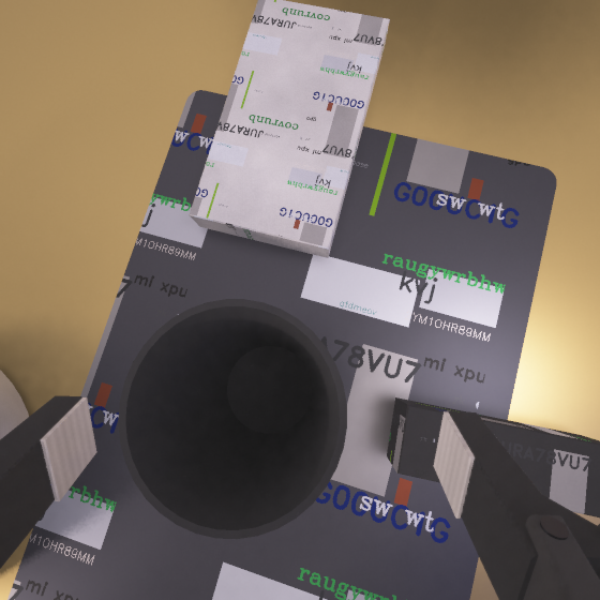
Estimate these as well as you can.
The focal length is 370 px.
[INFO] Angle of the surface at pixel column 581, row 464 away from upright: 90 deg
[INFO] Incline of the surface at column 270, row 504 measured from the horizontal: 83 deg
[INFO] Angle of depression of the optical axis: 81 deg
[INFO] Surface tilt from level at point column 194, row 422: 83 deg
